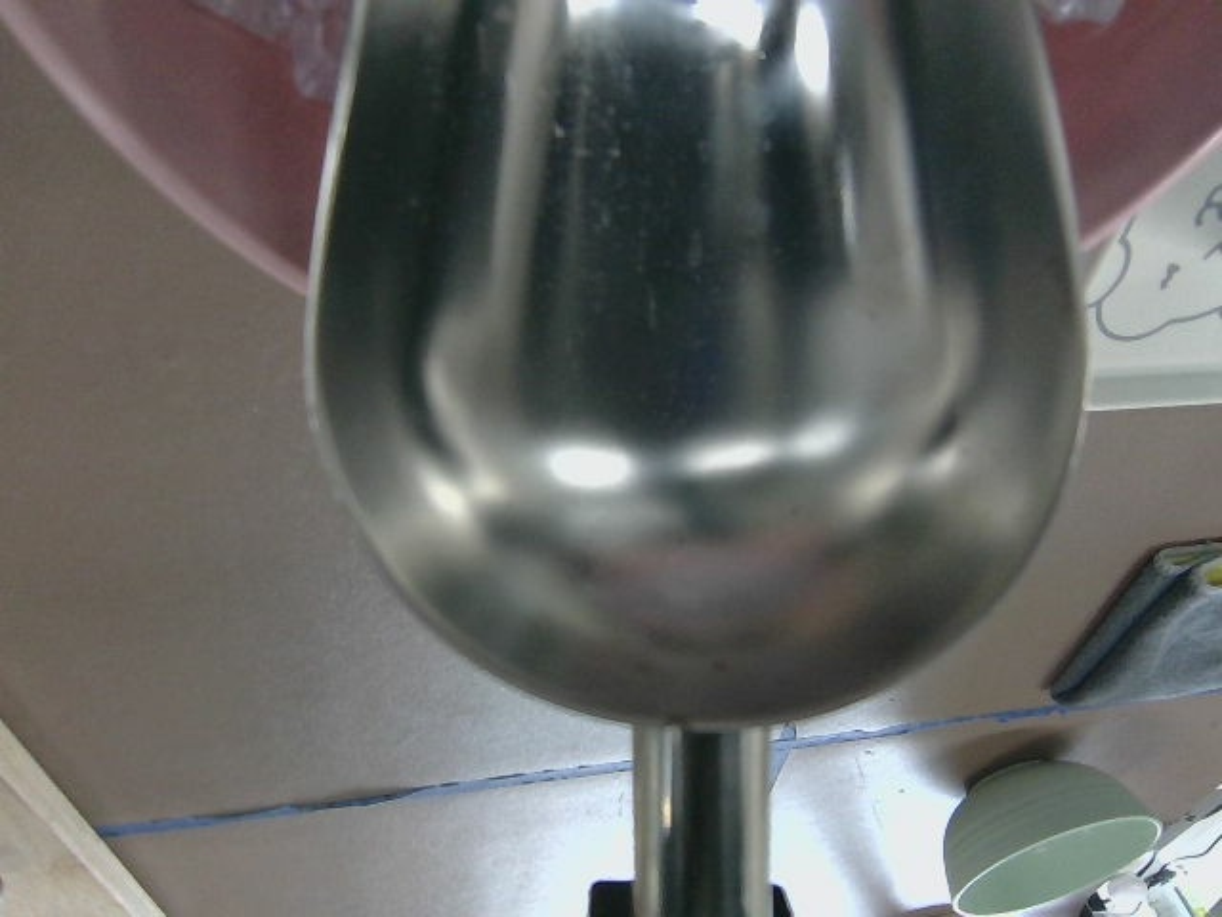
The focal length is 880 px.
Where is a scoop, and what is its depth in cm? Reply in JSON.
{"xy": [694, 373], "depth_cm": 11.0}
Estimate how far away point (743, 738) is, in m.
0.100
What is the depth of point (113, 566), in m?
0.290
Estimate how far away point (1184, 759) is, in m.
0.618
